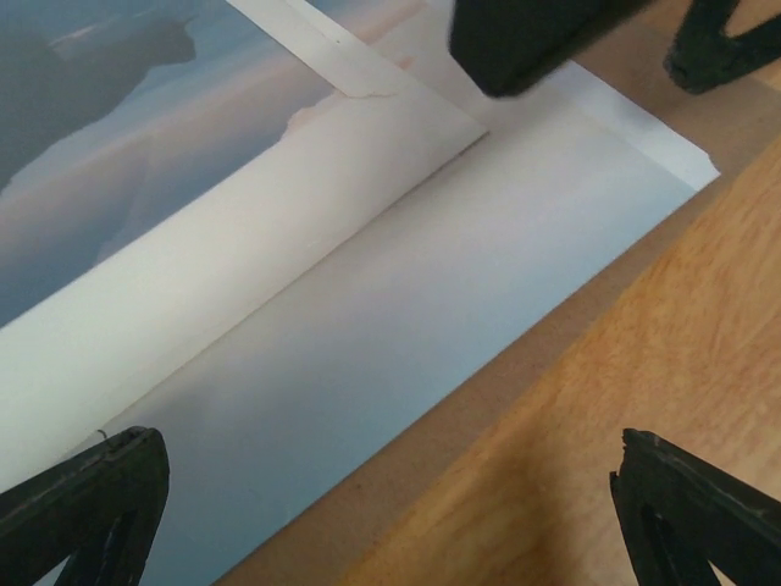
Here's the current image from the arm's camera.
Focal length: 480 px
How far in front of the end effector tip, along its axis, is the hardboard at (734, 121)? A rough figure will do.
0.10 m
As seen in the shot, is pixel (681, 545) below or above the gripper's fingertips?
below
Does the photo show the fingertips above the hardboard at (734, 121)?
no
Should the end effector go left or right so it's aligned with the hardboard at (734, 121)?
right
